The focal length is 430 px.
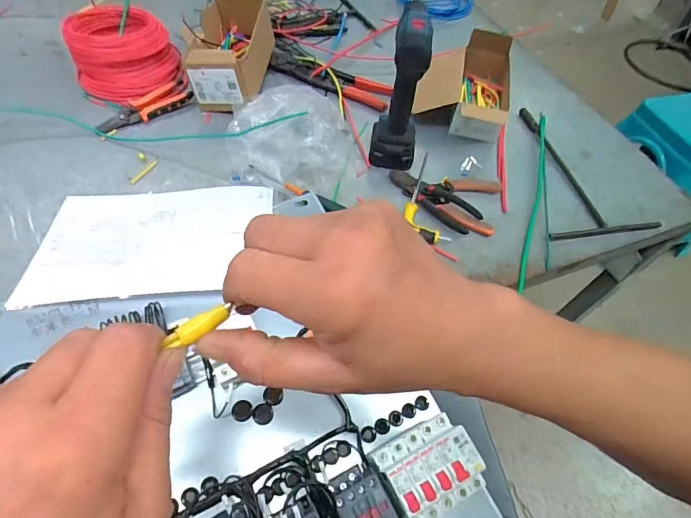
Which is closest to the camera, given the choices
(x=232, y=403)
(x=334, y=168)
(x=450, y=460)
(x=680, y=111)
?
(x=450, y=460)

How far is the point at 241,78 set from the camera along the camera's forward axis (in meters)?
0.704

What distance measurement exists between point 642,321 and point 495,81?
91.8 centimetres

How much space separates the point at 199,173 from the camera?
2.215 ft

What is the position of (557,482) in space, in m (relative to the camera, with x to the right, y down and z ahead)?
(0.509, 0.537, 1.039)

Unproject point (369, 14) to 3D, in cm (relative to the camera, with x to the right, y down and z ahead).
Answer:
(5.6, -56.7, 100.3)

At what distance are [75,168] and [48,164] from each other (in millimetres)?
38

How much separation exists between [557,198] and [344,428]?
49.3 centimetres

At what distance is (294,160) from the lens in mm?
660

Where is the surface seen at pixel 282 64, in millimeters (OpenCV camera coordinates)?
(-121, -376, 836)

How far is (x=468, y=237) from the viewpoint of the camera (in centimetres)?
63.7

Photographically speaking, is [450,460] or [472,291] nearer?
[472,291]

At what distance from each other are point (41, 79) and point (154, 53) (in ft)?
0.654

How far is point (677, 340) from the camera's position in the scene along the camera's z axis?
1.217 metres

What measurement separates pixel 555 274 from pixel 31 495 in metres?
0.641

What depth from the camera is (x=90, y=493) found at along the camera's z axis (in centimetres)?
14.0

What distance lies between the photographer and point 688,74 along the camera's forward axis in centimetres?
213.4

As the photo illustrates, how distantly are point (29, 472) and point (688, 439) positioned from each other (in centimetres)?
30.5

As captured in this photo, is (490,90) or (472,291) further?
(490,90)

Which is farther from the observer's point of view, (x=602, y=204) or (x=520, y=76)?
(x=520, y=76)

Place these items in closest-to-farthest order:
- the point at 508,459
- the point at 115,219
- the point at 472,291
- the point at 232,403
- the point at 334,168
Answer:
the point at 472,291, the point at 232,403, the point at 115,219, the point at 334,168, the point at 508,459

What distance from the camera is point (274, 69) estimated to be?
836 mm

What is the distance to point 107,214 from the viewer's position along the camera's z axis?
0.592m
